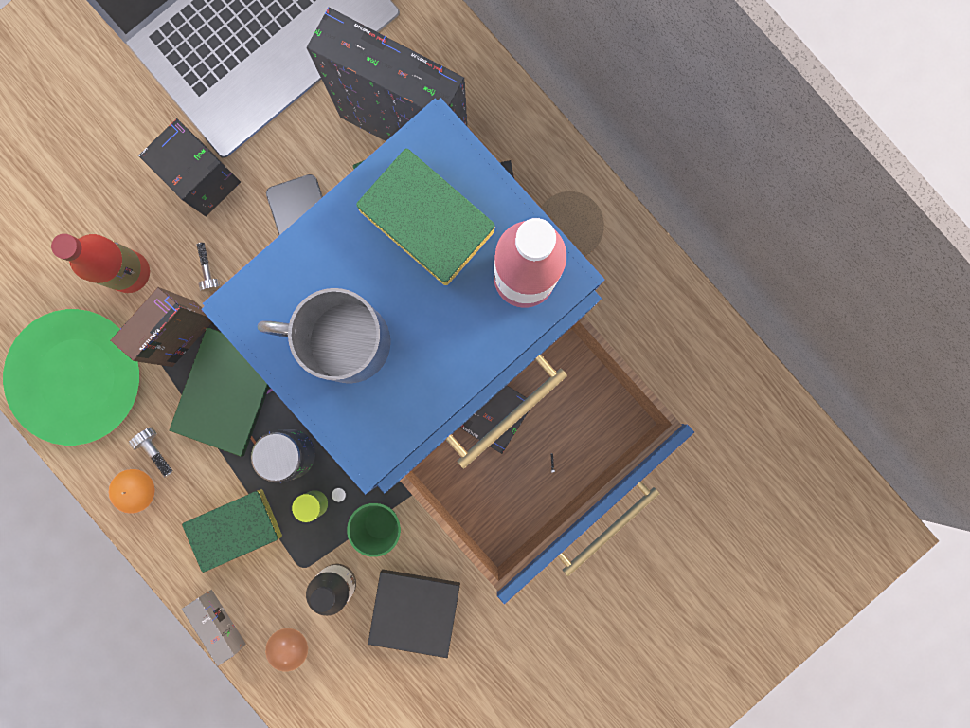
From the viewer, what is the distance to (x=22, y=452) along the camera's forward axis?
216.1 cm

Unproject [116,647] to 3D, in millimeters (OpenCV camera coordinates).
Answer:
(-734, 566, 2143)

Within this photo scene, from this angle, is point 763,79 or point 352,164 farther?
point 352,164

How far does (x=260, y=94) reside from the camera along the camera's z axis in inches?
59.09

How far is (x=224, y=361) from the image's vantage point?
1.475 meters

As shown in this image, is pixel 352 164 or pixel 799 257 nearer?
pixel 799 257

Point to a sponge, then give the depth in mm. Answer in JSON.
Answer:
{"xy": [425, 216], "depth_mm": 1012}

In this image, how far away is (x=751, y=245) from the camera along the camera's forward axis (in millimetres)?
1363

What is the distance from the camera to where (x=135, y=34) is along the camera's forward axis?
1505mm

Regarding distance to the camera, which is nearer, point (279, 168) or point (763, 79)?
point (763, 79)

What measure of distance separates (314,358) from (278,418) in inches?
19.07

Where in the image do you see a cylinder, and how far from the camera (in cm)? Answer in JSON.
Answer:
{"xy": [310, 505], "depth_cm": 141.5}

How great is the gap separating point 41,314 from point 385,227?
0.718 metres

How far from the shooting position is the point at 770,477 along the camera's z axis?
148.8 centimetres

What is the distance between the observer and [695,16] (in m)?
1.012

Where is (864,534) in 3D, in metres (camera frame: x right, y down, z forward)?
(0.524, 0.235, 1.485)

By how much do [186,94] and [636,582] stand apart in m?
0.922

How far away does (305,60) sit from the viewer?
150.3 centimetres

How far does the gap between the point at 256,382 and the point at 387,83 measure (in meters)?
0.473
